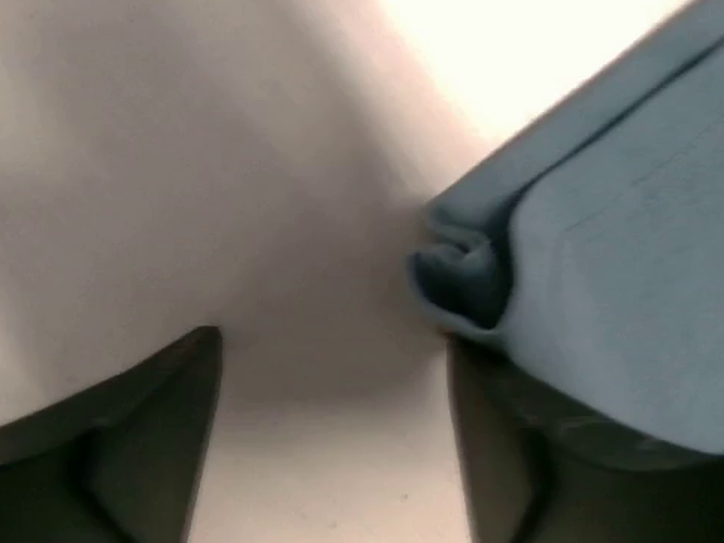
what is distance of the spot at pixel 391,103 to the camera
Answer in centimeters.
12.3 cm
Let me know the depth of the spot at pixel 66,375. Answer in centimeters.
15.0 cm
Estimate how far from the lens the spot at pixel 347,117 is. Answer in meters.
0.124 m
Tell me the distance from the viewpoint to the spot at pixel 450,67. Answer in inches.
4.7 in
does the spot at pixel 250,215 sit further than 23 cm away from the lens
no
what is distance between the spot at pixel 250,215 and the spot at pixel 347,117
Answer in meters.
0.031 m
